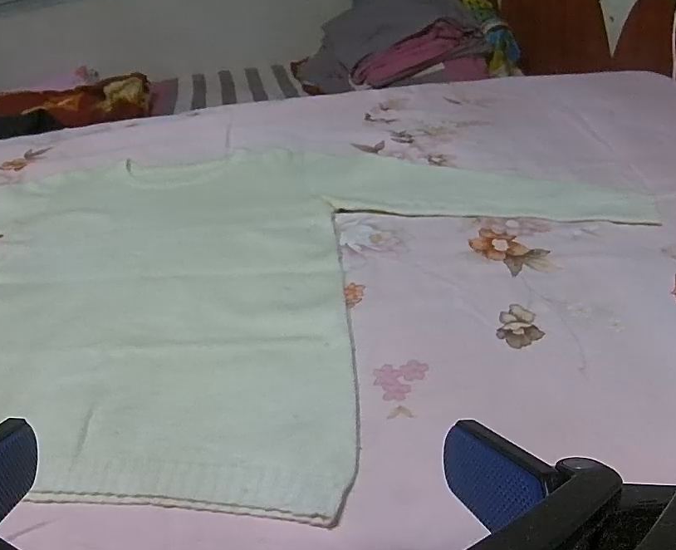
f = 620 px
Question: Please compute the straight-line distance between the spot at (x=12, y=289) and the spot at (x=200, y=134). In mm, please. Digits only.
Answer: 419

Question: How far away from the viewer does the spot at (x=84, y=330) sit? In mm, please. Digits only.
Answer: 439

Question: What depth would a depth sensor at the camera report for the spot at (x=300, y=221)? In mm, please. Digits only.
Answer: 592

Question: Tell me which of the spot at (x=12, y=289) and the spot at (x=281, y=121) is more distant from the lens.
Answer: spot at (x=281, y=121)

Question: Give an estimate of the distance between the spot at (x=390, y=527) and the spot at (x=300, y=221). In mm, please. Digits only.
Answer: 363

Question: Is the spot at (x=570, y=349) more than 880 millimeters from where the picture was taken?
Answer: No

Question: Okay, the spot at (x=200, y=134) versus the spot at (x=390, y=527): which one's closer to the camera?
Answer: spot at (x=390, y=527)

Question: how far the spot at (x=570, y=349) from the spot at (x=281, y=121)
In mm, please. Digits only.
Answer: 602

